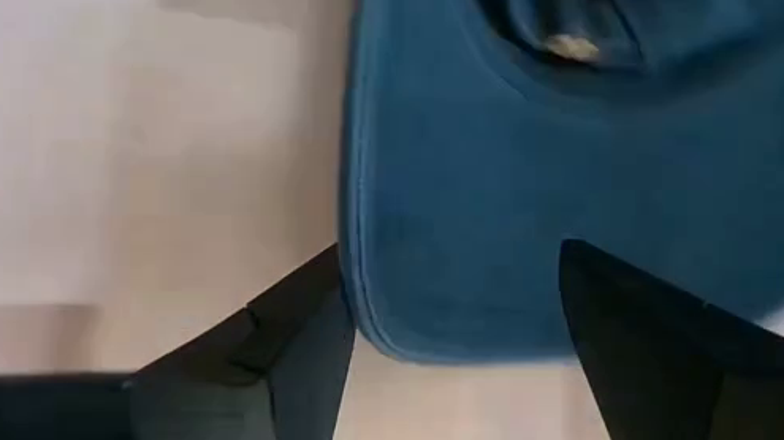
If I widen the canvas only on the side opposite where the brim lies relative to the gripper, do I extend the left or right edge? left
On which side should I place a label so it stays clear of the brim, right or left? left
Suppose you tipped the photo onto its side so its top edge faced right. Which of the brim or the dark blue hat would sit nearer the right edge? the dark blue hat
